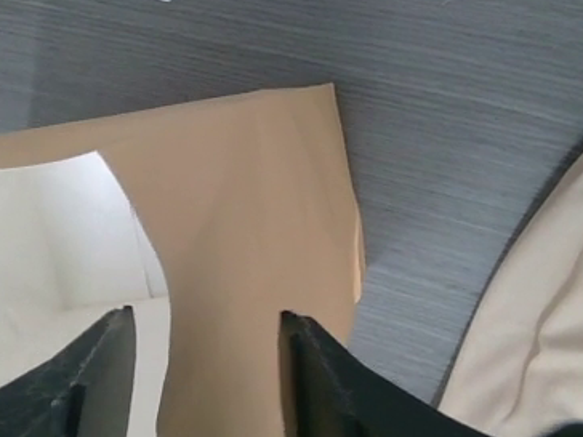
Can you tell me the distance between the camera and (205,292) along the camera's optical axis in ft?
0.43

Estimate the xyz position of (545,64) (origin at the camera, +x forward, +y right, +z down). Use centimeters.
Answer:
(33.8, 12.8, -7.8)

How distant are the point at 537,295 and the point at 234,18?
226mm

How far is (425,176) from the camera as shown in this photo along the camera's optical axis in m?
0.36

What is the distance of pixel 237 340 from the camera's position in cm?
14.5

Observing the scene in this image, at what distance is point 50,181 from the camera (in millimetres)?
391

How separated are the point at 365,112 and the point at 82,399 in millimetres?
292

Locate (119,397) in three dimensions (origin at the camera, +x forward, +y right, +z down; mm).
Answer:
(108, -31, 32)

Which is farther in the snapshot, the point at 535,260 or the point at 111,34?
the point at 111,34

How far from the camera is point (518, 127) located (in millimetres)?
346

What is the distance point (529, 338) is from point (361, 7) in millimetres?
201

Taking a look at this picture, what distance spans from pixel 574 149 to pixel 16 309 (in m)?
0.32

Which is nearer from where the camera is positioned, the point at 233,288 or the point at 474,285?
the point at 233,288

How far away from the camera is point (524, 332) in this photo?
1.159 feet

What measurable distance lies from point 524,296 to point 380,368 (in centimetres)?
9.4

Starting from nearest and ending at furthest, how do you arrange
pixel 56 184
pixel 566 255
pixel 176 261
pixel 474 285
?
pixel 176 261 < pixel 566 255 < pixel 474 285 < pixel 56 184

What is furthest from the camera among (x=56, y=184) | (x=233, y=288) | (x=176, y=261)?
(x=56, y=184)

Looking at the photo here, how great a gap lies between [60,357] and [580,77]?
1.019 feet

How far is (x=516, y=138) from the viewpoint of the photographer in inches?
13.67

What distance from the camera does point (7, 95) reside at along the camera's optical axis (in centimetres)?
39.7

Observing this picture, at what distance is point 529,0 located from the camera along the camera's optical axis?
334mm

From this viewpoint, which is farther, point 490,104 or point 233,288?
point 490,104

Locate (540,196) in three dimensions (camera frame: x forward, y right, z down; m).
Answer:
(0.351, 0.131, -0.011)
